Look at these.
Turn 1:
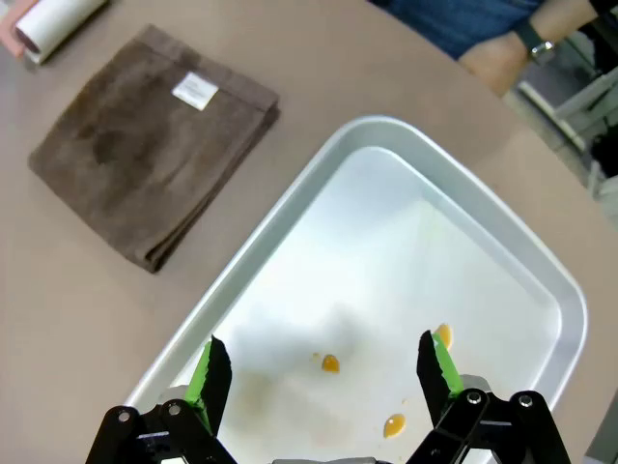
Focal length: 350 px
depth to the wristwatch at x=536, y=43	31.7 cm
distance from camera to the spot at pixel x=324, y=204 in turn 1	26.1 cm
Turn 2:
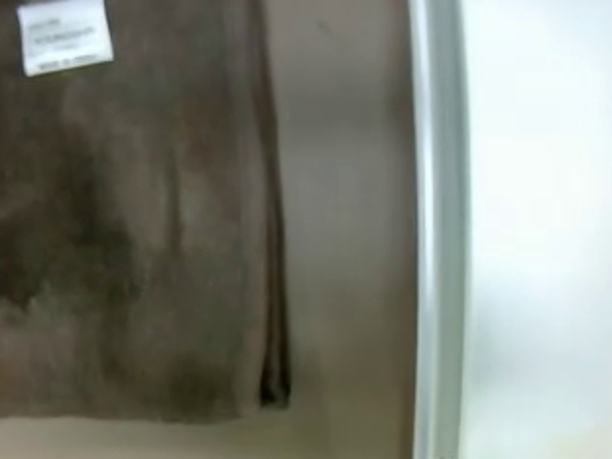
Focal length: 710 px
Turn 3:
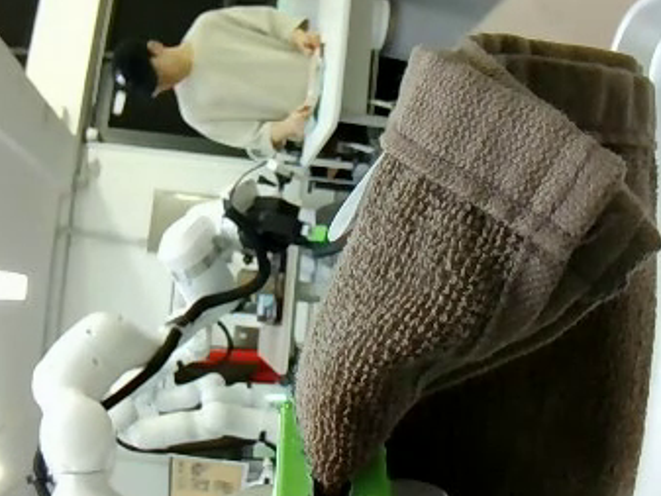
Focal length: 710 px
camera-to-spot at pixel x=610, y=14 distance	49.3 cm
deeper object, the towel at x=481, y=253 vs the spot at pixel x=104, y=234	the spot at pixel x=104, y=234
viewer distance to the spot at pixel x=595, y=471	14.2 cm
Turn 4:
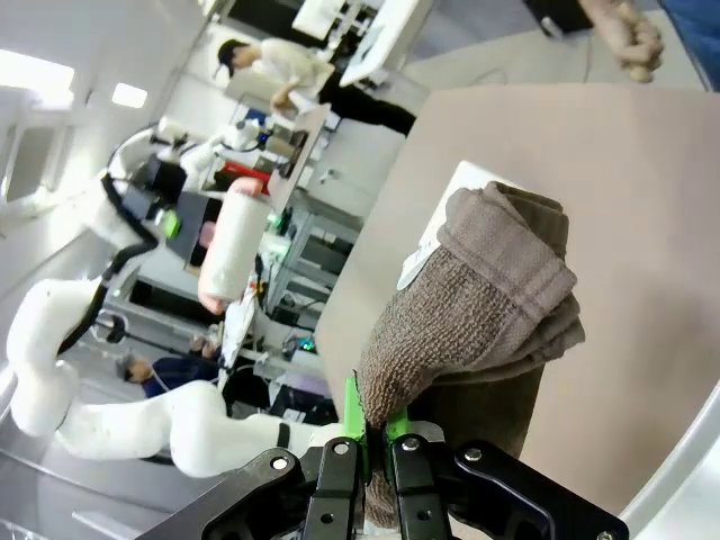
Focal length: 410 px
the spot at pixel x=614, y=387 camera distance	26.8 cm
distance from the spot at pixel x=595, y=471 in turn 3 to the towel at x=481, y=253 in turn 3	6.7 cm
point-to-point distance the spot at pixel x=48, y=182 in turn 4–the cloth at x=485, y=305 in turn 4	336.2 cm
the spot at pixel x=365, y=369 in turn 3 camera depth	11.2 cm
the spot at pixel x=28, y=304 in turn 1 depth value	21.9 cm
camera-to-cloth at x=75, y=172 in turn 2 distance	22.8 cm
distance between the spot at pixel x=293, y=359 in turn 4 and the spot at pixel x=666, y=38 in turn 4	244.2 cm
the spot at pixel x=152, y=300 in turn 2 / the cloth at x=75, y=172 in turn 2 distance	4.9 cm
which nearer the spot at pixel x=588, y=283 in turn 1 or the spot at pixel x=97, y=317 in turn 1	the spot at pixel x=97, y=317 in turn 1
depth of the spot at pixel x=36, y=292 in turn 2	23.3 cm
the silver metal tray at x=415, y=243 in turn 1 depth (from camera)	26.7 cm
